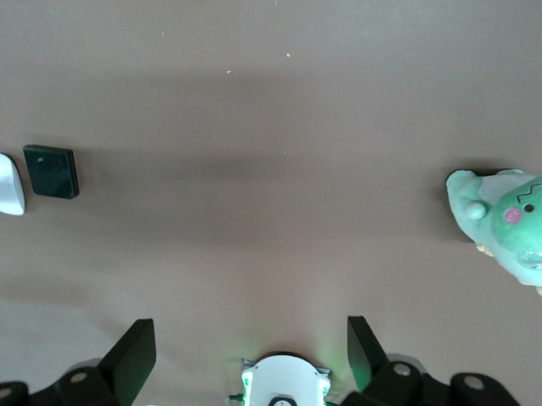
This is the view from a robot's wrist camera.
The distance separating the surface at (x=509, y=127) and the surface at (x=515, y=112) is roughly 19mm.
The camera is separated from the surface at (x=509, y=127) by 440mm.
The distance from the surface at (x=397, y=22) to the surface at (x=262, y=143) is 233mm.
